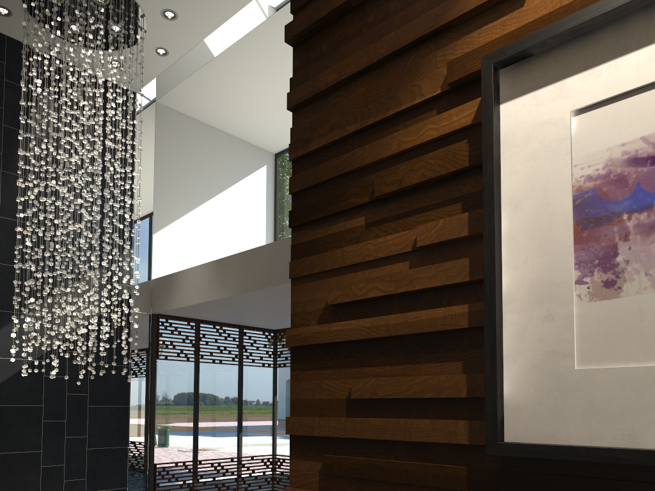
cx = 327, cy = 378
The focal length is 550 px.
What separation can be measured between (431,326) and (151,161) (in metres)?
7.96

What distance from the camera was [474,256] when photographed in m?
1.12

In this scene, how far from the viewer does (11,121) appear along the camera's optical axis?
21.8ft

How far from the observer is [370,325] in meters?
1.28

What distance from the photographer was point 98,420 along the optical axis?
7.29m

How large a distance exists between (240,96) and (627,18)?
8018 mm

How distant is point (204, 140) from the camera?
28.4 feet

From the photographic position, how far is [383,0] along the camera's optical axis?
1.32 metres

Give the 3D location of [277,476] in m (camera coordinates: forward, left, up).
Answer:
(9.37, 0.85, -1.68)

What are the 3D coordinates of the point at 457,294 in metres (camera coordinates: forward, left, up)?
(1.15, -0.27, 0.17)

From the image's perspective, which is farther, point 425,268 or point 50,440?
point 50,440

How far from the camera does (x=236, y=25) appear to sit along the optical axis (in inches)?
254

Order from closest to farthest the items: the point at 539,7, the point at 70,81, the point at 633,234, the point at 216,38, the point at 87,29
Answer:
1. the point at 633,234
2. the point at 539,7
3. the point at 87,29
4. the point at 70,81
5. the point at 216,38

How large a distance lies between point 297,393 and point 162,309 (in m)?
6.69

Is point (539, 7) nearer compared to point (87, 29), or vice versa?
point (539, 7)

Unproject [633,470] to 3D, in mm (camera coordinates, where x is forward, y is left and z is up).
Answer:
(906, -503, -153)

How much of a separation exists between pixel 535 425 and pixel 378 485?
0.41 metres

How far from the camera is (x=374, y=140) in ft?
4.32

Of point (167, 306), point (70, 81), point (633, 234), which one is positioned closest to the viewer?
point (633, 234)

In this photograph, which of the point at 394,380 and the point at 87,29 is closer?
the point at 394,380

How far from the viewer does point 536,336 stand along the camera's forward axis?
99 cm

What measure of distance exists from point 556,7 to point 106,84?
8085mm

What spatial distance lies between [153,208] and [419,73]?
7.50 meters
